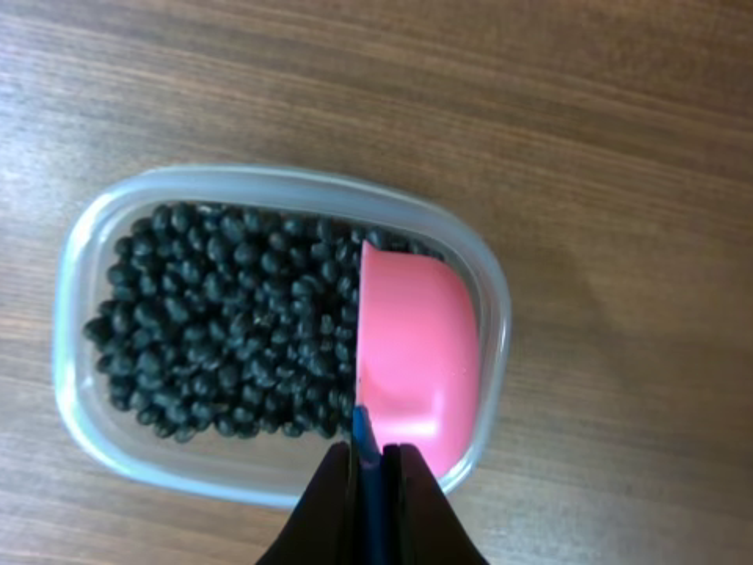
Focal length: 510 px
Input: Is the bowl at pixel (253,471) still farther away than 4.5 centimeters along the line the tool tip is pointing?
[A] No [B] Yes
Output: [B] Yes
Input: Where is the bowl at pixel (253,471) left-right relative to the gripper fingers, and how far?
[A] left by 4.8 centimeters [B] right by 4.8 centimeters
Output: [A] left by 4.8 centimeters
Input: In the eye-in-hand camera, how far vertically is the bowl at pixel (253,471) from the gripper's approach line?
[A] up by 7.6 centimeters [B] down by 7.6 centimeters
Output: [B] down by 7.6 centimeters
